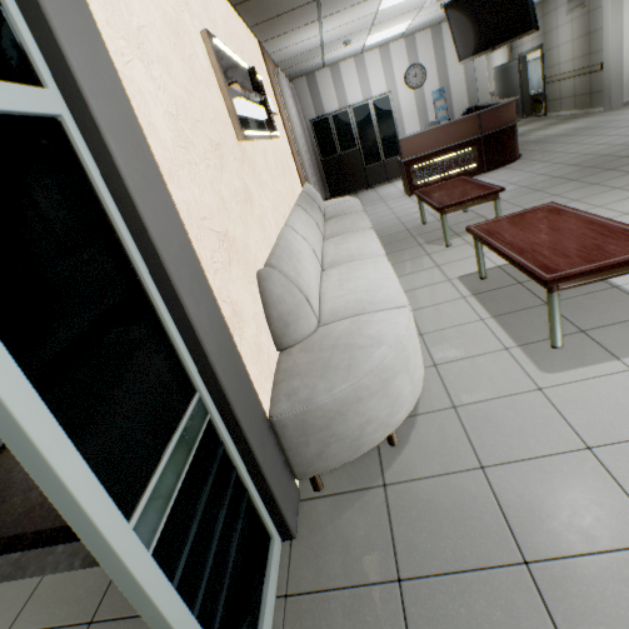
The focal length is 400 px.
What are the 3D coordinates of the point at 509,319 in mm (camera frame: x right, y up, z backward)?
(1537, -45, -3206)

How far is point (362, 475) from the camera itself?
2203mm

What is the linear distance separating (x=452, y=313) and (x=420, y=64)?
9787 millimetres

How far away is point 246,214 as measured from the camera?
111 inches

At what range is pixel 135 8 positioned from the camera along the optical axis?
6.01 feet

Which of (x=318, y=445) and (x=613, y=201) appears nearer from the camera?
(x=318, y=445)

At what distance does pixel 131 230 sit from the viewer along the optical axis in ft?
4.47

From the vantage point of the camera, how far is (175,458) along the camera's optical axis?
130 centimetres

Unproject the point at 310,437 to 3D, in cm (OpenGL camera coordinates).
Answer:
(-2, -62, -199)

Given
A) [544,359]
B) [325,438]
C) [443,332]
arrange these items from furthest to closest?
[443,332]
[544,359]
[325,438]

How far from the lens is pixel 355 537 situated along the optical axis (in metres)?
1.88

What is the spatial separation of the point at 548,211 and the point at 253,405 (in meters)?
3.18

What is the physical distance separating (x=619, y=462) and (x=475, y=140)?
7.98 meters

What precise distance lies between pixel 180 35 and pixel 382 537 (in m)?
2.96

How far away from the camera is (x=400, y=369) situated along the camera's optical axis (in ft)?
7.14

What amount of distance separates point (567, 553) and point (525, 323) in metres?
1.86

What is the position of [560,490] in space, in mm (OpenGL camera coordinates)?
(1099, -791, -1799)

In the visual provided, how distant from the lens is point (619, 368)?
2378 mm

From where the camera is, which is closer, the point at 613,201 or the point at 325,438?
the point at 325,438

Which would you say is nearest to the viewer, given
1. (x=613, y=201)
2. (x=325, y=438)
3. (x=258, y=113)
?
(x=325, y=438)

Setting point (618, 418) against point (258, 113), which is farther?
point (258, 113)

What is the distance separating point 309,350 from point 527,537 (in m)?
1.33

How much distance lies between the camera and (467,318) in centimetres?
342
